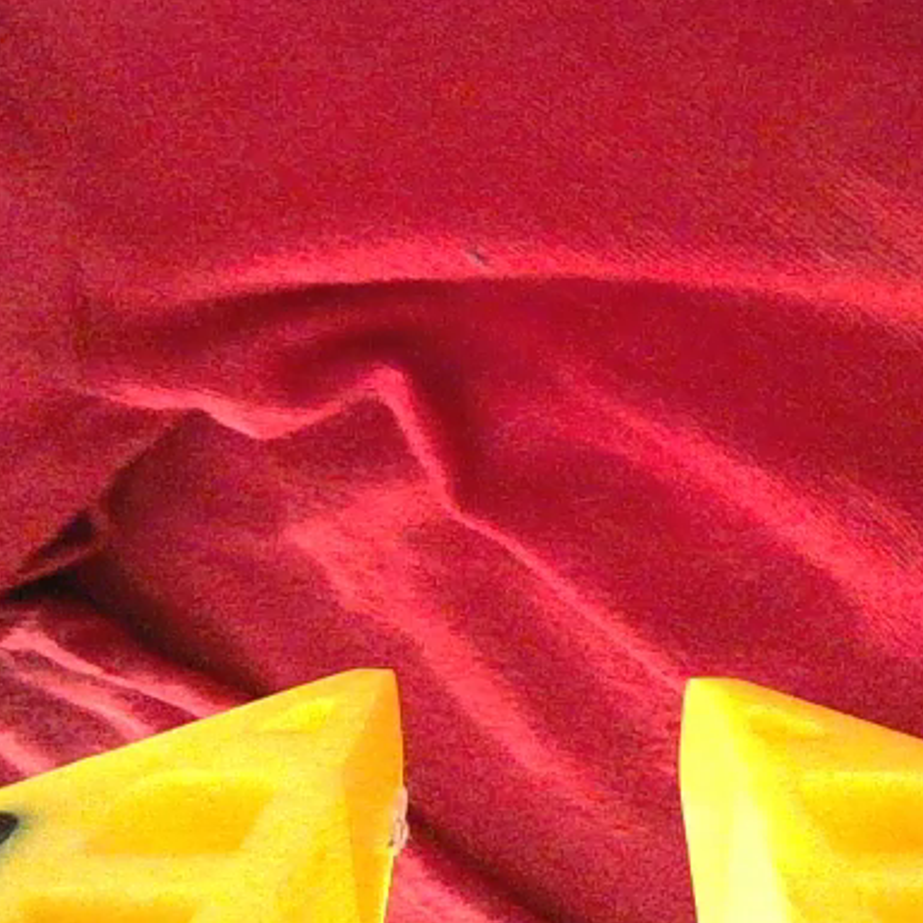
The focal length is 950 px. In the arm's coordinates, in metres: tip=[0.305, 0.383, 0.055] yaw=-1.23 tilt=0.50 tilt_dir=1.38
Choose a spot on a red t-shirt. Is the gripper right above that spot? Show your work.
Red t-shirt: pixel (550, 248)
Going straight down, the gripper lands at: (663, 582)
Offset right in the picture ≈ -0.016 m
Offset up in the picture ≈ 0.044 m
Picture right, in the arm's axes = (cos(yaw), sin(yaw)) = (cos(-1.23), sin(-1.23)) = (0.334, -0.942)
Picture up, in the arm's axes = (-sin(yaw), cos(yaw)) = (0.942, 0.334)
Move = offset right · picture right + offset up · picture up = -0.016 · (0.334, -0.942) + 0.044 · (0.942, 0.334) = (0.036, 0.030) m
New position = tip + move = (0.305, 0.383) + (0.036, 0.030) = (0.341, 0.413) m
Distance to move = √(0.036² + 0.030²) = 0.047 m
Lined up (within 0.02 m)? 0.047 ≥ 0.02, so no
